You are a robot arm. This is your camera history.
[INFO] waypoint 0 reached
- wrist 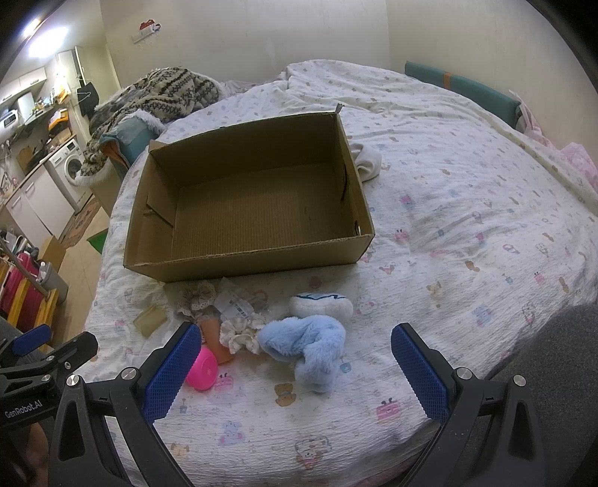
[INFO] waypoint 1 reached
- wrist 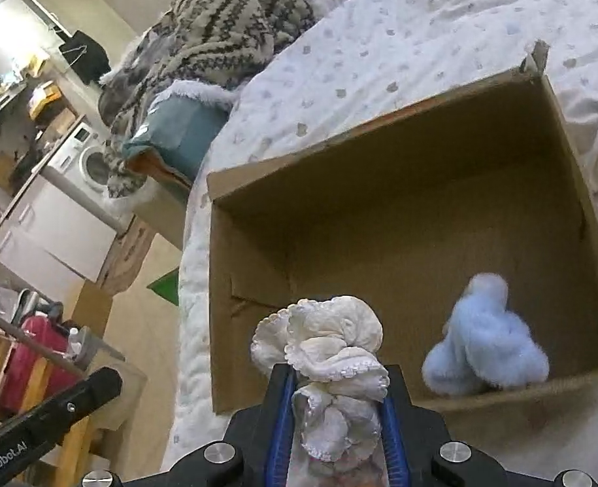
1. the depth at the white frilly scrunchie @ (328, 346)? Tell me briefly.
It's 4.7 in away.
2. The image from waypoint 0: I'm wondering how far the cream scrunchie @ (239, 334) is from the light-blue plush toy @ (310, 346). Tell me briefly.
roughly 3.6 in
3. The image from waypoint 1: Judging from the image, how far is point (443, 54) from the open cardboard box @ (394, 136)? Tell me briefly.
Somewhere around 16.7 in.
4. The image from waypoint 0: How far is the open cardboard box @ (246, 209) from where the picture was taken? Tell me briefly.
I'd say 13.1 in.
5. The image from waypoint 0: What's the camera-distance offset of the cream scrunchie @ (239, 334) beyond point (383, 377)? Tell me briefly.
About 1.7 in.
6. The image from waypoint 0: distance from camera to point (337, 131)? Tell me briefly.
10.5 in, roughly.
